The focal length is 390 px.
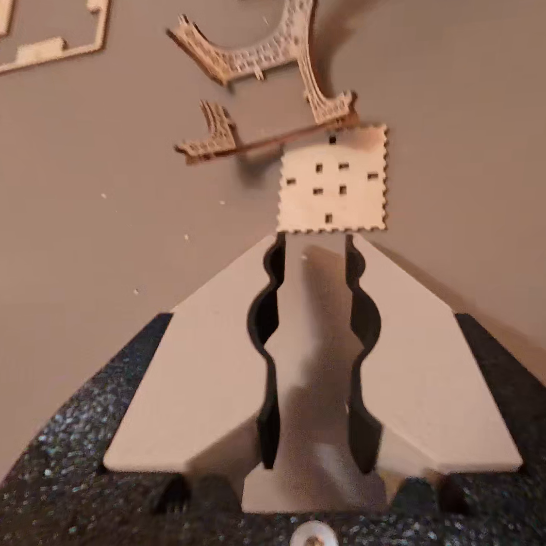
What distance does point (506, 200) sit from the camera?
0.141 m

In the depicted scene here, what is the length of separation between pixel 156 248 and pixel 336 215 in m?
0.089

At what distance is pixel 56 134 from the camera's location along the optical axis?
238mm

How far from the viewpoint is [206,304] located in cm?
10.1

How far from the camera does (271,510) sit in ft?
0.493

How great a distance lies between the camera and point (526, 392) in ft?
0.230

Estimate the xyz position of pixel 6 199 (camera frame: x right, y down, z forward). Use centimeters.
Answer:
(-14.7, -4.1, 24.1)

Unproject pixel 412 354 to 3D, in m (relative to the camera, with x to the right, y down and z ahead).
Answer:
(0.031, 0.018, 0.081)

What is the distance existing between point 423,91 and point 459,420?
0.476ft

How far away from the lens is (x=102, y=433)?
71mm

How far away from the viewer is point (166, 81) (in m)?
0.217

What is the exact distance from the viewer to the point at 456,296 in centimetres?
14.1

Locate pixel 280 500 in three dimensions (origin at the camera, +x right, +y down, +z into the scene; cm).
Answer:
(0.4, 8.8, 15.0)

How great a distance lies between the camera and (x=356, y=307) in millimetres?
107
